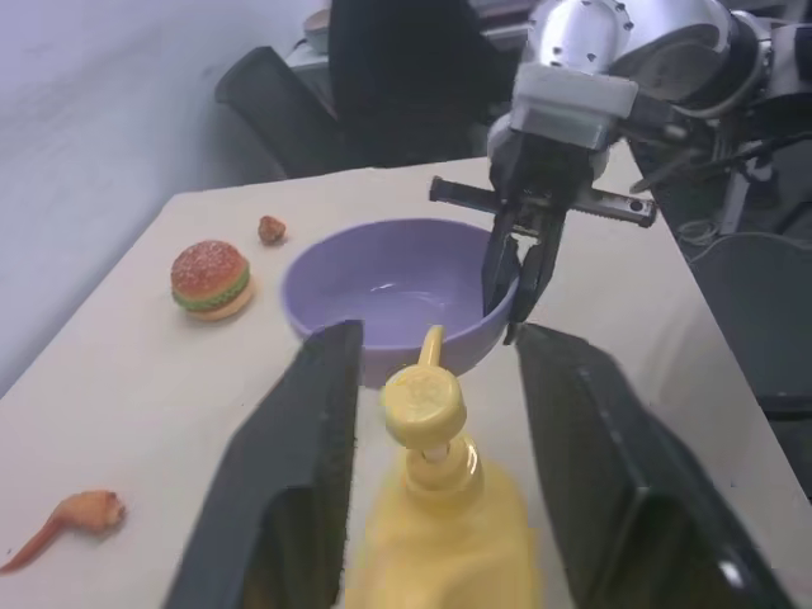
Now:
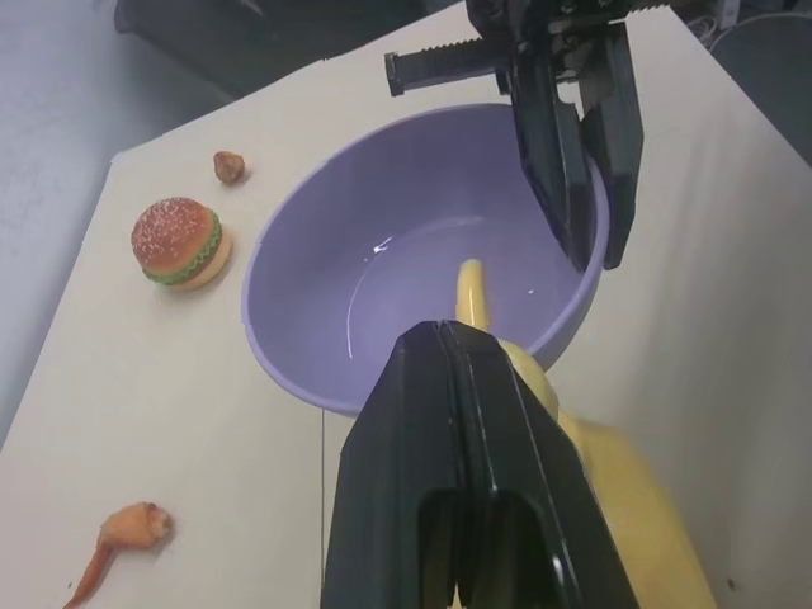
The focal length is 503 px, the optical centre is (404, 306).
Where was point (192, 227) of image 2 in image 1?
[227, 269]
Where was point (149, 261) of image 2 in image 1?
[181, 286]
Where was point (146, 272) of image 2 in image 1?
[175, 295]
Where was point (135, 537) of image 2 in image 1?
[88, 518]
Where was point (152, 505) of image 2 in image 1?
[113, 494]
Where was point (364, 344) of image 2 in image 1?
hidden
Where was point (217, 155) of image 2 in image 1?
[264, 218]
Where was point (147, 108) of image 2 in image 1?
[215, 164]
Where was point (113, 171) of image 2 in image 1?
[169, 206]
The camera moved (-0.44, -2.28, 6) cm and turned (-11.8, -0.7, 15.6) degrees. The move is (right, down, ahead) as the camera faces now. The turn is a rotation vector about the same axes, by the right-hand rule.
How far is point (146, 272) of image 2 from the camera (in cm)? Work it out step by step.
Match in image 1: (175, 295)
Lens distortion: small
Without the rotation = (175, 295) rotated by (11.8, 0.7, -15.6) degrees = (171, 254)
Shift in x = 171 - 146 = 25 px
Pixels from centre = 171 - 404 = -233 px
Depth = (focal length * move right - pixels from centre * move ahead) / shift = (503 * (-0.44) - (-233) * 6) / 25 = (-221.32 - (-1398)) / 25 = 1176.68 / 25 = 47.1 cm
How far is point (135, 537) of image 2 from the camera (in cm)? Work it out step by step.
Match in image 1: (88, 518)
Lens distortion: small
Without the rotation = (88, 518) rotated by (11.8, 0.7, -15.6) degrees = (169, 473)
Shift in y = 473 - 537 = -64 px
Pixels from centre = 473 - 306 = 167 px
Depth = (focal length * move down - pixels from centre * move ahead) / shift = (503 * (-2.28) - 167 * 6) / (-64) = (-1146.84 - 1002) / (-64) = -2148.84 / (-64) = 33.6 cm
